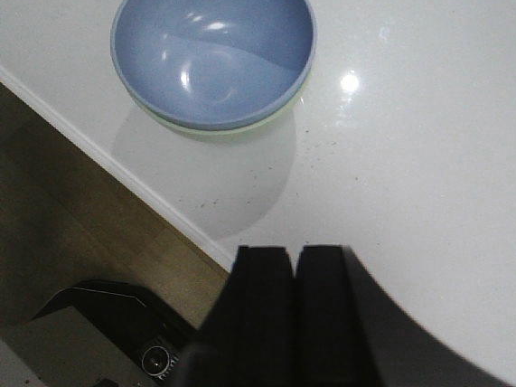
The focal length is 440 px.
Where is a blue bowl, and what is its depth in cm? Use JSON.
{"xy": [213, 32], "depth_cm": 35.4}
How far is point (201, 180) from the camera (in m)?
0.330
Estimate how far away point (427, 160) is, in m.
0.341
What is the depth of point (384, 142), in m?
0.346
